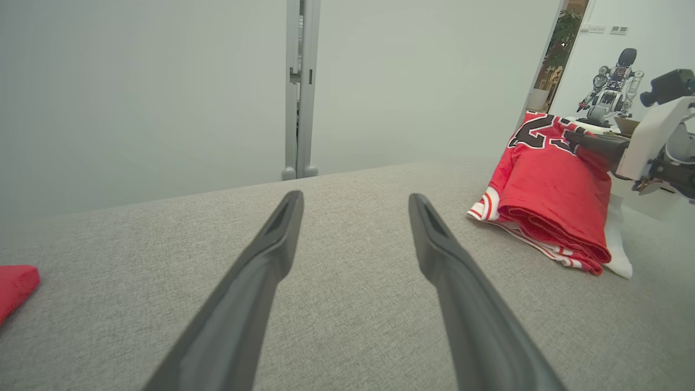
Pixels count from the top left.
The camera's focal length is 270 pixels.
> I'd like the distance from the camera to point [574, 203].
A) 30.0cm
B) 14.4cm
A) 30.0cm
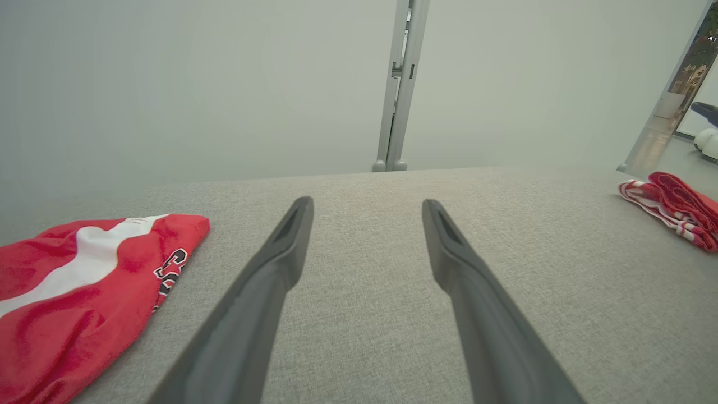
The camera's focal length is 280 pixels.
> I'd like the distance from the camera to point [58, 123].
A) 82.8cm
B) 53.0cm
B) 53.0cm
